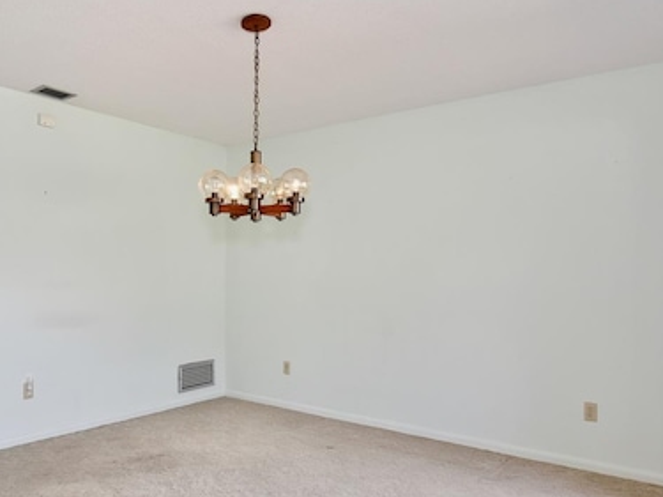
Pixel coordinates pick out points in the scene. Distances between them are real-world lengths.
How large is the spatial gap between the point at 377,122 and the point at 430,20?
67.7 inches

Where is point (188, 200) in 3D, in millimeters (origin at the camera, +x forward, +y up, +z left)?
(4990, 434, 1315)

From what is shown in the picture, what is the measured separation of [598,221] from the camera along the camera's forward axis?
143 inches

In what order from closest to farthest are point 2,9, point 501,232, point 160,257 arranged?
point 2,9 → point 501,232 → point 160,257

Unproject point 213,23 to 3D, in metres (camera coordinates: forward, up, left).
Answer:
(2.69, 1.09, 0.58)

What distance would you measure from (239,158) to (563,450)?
3.58 metres

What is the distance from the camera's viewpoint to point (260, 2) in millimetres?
2494

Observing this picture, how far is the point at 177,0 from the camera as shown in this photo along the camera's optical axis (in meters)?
2.45

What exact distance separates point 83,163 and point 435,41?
270cm

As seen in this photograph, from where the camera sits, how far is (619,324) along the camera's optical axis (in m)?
3.56

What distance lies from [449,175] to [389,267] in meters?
0.82

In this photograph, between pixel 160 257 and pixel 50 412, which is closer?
pixel 50 412

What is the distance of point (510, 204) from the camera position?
3.92 metres

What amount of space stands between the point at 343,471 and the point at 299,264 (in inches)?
77.0

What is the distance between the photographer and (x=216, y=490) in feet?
9.81

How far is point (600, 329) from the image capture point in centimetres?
361

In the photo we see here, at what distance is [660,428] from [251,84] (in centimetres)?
317

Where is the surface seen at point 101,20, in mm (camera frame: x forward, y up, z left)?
(2611, 1102, 1114)

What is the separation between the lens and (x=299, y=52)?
10.1ft

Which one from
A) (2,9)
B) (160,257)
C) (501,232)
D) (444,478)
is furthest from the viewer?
(160,257)

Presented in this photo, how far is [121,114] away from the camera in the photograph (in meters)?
4.25

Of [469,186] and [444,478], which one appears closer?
[444,478]

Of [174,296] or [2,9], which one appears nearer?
[2,9]
